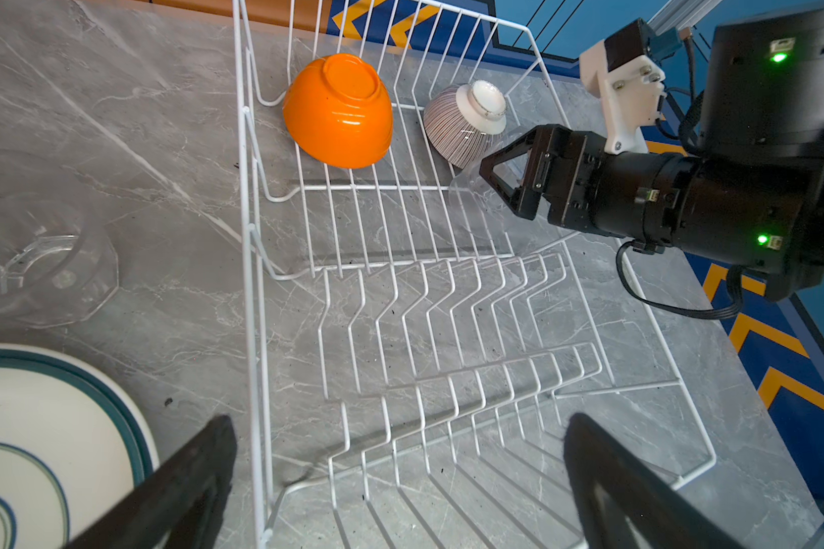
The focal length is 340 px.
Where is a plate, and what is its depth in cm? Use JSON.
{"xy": [43, 446], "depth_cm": 19.2}
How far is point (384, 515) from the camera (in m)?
0.267
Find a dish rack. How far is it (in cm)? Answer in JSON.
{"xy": [457, 356], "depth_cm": 34.0}
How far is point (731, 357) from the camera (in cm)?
51.1
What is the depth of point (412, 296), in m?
0.347
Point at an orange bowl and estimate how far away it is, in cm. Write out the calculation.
Location: (336, 104)
Opposite edges: (287, 126), (389, 100)
Size in pixels = √((389 − 287)² + (126 − 100)²) = 105 px
True size ≈ 10.3 cm
Distance = focal length × true size ÷ size in pixels = 340 × 10.3 ÷ 105 = 33.4 cm
